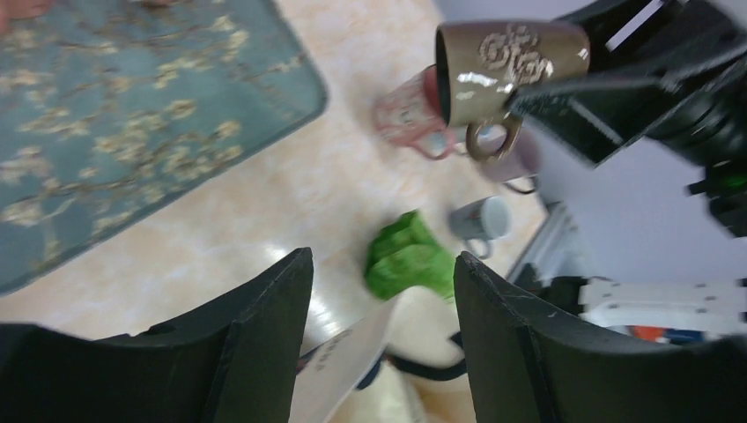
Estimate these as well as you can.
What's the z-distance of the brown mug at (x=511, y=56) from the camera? roughly 219 millimetres
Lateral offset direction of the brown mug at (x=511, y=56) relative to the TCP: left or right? right
